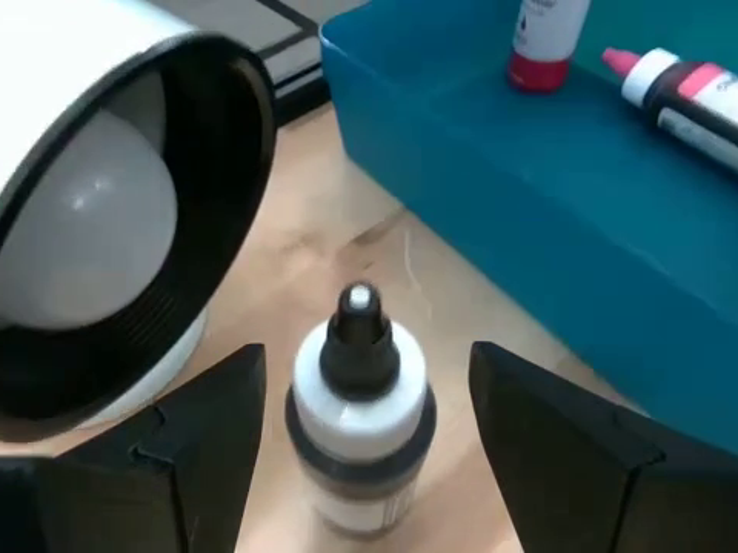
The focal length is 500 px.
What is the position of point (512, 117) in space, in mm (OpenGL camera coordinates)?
(84, 93, -300)

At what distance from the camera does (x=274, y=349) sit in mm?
207

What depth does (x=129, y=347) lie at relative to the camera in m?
0.143

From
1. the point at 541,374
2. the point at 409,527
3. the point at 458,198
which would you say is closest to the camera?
the point at 541,374

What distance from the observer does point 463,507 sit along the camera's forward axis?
0.172 m

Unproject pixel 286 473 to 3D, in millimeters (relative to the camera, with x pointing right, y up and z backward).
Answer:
(-30, -72, -177)

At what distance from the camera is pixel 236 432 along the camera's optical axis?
8.2 cm

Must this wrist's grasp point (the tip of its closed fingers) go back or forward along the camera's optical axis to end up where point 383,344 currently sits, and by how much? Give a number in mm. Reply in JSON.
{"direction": "back", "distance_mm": 29}

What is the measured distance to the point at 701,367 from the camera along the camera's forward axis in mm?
154

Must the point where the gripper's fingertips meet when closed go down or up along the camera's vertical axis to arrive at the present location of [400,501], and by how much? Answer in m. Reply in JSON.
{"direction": "down", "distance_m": 0.035}

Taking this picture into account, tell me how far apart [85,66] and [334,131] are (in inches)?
8.70

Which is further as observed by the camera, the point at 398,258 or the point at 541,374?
the point at 398,258

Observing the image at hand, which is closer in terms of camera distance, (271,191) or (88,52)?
(88,52)

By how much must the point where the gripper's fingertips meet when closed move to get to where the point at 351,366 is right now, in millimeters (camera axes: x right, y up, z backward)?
(-4, 6, 28)

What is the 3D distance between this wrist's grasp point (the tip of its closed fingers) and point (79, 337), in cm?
8.0

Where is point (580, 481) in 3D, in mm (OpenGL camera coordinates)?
(28, -28, -69)

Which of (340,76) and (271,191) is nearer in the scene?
(340,76)

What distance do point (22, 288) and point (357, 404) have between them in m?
0.073

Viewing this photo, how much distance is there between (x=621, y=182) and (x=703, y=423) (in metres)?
0.141

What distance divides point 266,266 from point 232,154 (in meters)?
0.091

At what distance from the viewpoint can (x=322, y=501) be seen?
0.121m

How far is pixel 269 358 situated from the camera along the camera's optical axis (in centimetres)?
20.5

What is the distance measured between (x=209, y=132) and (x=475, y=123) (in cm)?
19.5

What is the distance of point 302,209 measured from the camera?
0.836 ft

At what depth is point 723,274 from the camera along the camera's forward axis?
0.233 metres

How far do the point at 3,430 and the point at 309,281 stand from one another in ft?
0.472

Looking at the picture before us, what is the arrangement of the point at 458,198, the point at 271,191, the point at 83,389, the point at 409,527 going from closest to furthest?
the point at 83,389 → the point at 409,527 → the point at 458,198 → the point at 271,191
